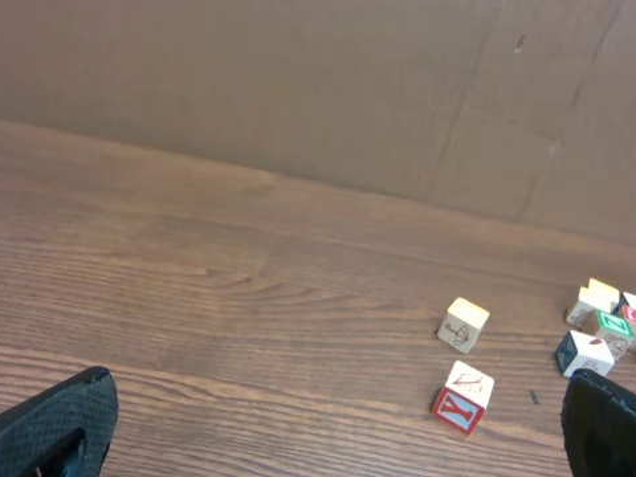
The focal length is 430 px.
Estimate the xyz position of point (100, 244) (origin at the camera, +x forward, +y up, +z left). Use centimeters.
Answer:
(39.5, -0.5, 19.6)

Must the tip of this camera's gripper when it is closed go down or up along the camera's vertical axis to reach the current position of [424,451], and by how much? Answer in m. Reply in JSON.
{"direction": "down", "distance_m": 0.101}

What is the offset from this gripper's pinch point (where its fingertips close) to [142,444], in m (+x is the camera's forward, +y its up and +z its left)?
(0.149, -0.082, 0.101)

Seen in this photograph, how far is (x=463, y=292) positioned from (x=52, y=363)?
35.2 centimetres

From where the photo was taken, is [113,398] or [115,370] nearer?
[113,398]

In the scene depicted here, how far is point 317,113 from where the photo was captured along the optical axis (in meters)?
0.560

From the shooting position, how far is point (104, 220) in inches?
16.89

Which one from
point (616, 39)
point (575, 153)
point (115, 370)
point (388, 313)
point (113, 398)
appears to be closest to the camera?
point (113, 398)

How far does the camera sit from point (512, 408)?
0.310m

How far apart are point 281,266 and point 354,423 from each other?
0.573 feet

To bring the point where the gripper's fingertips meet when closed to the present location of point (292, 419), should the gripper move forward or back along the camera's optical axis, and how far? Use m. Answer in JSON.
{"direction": "forward", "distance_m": 0.178}

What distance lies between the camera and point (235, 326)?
0.336 meters

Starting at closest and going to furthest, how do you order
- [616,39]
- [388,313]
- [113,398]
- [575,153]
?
[113,398]
[388,313]
[616,39]
[575,153]

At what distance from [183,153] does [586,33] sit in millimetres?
529

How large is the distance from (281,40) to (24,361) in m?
0.422

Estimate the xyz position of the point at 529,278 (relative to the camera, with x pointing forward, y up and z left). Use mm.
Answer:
(478, -46, -240)

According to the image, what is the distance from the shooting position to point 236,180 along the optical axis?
560mm

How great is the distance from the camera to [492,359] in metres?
0.352

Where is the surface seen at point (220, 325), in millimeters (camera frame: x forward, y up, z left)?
(334, -67, 75)

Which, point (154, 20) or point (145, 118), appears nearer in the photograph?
point (154, 20)

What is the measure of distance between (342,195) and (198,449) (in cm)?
39.0

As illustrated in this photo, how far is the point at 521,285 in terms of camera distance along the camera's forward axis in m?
0.462

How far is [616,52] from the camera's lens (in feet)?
1.663

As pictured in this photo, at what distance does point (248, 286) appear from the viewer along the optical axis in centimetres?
38.0

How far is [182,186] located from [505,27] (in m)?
0.428

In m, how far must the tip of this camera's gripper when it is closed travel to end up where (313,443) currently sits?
0.189

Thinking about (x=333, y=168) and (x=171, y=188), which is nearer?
(x=171, y=188)
